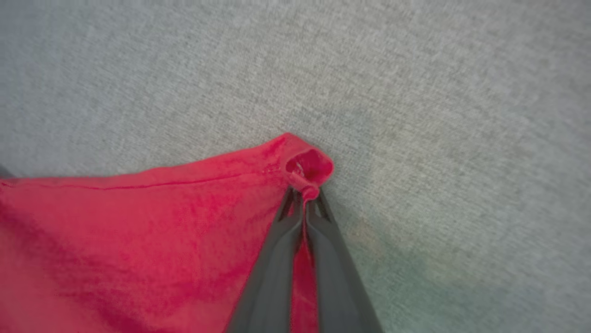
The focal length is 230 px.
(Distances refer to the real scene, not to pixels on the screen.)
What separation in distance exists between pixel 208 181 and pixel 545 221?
0.14 meters

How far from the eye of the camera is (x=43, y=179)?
0.12m

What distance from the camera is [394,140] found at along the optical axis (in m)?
0.09

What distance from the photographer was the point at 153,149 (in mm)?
108

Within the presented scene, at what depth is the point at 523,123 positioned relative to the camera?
0.264 feet

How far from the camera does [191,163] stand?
10.3 cm

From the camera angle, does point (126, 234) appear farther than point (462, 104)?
Yes

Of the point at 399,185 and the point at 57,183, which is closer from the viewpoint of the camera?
the point at 399,185

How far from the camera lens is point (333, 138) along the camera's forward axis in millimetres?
92

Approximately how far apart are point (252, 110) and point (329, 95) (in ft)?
0.11

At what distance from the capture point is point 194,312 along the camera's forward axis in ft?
0.35

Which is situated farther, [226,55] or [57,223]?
[57,223]

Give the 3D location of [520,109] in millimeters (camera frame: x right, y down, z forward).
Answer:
(84, -21, 80)

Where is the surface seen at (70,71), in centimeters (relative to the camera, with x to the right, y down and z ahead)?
(-11.8, -4.9, 11.4)

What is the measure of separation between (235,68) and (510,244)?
13.2cm

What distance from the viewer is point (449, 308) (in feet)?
0.30

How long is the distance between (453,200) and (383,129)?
0.04 metres

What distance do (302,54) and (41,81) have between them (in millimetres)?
148

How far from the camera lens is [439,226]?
0.09 m

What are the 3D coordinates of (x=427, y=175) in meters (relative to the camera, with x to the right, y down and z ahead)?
(0.052, 0.004, 0.088)

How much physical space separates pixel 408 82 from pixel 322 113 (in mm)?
34
